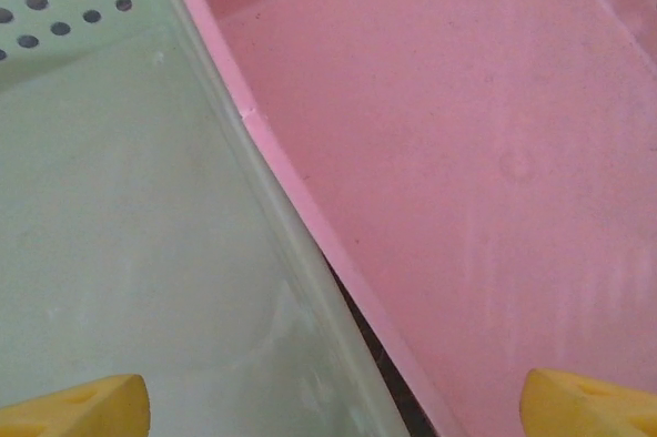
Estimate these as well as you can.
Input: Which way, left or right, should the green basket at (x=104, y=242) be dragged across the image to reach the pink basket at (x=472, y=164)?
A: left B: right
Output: B
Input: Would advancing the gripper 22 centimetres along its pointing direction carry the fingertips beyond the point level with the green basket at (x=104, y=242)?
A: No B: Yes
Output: B
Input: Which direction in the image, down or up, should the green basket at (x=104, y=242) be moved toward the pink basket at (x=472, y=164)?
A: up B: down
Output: A
